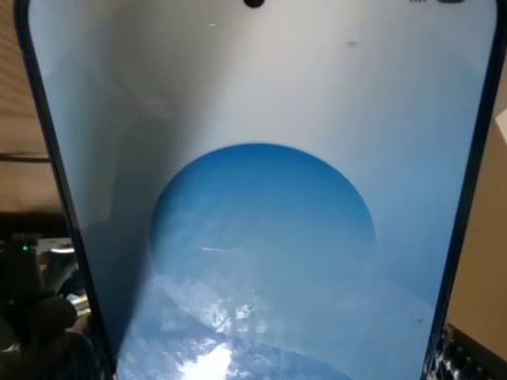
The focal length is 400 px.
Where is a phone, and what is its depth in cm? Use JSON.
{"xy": [265, 111], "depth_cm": 6.7}
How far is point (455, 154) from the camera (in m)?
0.068
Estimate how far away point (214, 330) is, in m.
0.086
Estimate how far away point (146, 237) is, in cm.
7.8
